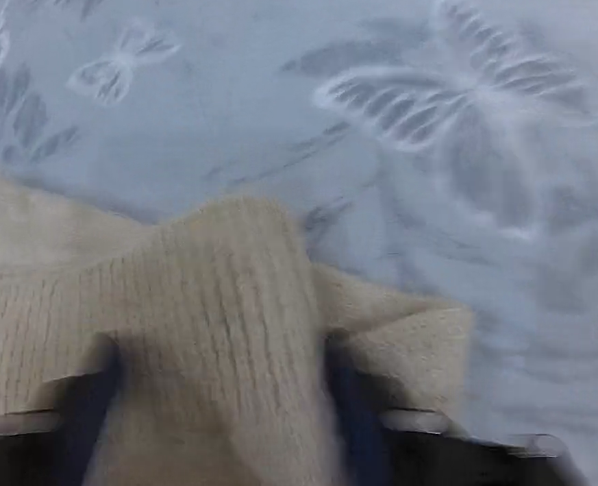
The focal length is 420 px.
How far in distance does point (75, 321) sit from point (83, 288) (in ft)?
0.04

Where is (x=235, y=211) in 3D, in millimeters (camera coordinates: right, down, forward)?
(-21, -10, 138)

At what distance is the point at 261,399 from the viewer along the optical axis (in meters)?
0.12

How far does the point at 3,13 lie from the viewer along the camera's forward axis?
0.28m

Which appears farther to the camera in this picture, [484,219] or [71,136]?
[71,136]

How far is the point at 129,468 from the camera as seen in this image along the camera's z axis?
0.12 meters

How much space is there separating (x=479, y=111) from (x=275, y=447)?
6.13 inches

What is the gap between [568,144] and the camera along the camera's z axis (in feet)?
0.53

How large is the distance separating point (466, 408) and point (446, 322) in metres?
0.03

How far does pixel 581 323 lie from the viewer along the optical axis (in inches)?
5.19

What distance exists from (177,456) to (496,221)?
14.0 centimetres

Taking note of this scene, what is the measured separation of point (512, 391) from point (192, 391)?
107 millimetres

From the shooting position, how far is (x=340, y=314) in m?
0.14

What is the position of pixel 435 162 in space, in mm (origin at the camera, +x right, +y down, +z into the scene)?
(56, -32, 163)

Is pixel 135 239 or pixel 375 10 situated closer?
pixel 135 239

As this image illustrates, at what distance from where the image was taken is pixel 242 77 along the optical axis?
19.5 cm

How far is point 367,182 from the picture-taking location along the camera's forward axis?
0.16 m

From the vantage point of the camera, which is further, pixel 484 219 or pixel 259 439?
pixel 484 219

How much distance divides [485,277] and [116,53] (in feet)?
0.75

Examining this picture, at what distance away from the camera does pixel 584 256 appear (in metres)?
0.14

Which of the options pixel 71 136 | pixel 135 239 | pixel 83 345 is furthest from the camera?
pixel 71 136

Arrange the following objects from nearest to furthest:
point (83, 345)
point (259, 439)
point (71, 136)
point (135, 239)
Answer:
1. point (259, 439)
2. point (83, 345)
3. point (135, 239)
4. point (71, 136)

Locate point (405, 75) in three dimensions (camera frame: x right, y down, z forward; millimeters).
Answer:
(52, -76, 183)
